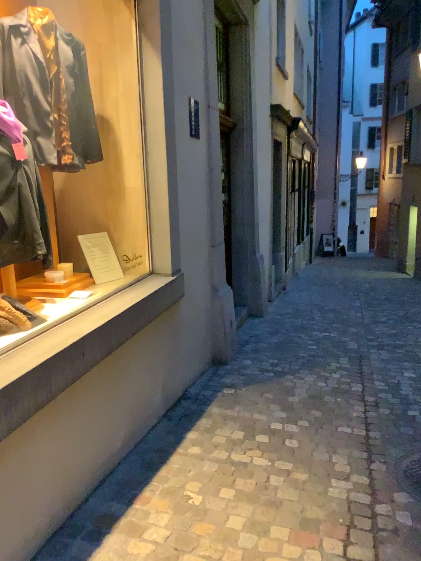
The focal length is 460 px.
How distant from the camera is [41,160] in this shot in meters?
2.54

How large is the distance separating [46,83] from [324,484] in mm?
2582

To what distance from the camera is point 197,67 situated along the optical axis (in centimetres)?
343

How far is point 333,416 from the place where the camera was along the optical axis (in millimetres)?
3211

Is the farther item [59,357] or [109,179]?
[109,179]

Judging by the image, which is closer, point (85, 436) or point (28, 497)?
point (28, 497)

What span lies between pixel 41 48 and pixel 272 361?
3186 millimetres

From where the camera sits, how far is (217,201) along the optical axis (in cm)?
418

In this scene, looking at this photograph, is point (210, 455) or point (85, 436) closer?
point (85, 436)

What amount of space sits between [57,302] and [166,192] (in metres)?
1.07

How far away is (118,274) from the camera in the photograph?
3131mm

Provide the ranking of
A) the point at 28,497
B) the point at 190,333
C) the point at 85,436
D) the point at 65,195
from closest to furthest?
the point at 28,497 → the point at 85,436 → the point at 65,195 → the point at 190,333

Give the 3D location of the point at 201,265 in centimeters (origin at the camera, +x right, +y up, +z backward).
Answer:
(-7, 8, -384)

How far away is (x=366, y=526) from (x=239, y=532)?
57 centimetres

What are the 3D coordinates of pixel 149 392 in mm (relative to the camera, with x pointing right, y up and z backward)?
(-375, -731, -2879)

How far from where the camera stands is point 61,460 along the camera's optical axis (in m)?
1.93

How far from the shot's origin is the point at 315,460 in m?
2.60

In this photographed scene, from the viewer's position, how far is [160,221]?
309cm

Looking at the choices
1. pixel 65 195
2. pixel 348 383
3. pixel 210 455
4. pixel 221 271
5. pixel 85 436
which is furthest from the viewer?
pixel 221 271

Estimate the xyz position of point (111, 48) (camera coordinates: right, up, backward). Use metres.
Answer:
(-0.63, 1.45, -2.99)

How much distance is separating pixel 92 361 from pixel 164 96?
6.35 feet

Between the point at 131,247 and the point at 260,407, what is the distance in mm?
1455

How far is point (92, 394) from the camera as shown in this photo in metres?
2.16
